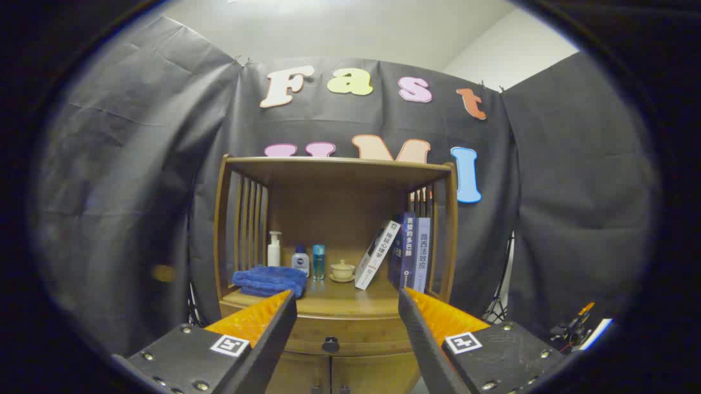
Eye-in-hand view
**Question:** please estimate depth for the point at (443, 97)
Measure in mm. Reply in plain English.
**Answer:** The point at (443, 97) appears at a camera distance of 926mm.

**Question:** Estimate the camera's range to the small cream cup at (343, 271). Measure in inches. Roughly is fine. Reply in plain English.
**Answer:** In camera coordinates, the small cream cup at (343, 271) has a depth of 24in.

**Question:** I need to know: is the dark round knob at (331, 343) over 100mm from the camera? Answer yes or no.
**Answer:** yes

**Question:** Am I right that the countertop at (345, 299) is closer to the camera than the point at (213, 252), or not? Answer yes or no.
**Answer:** yes

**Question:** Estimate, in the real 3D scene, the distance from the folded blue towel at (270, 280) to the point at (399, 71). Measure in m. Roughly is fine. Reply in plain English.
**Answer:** The straight-line distance between the folded blue towel at (270, 280) and the point at (399, 71) is 1.22m.

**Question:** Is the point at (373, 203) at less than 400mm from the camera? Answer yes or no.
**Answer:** no

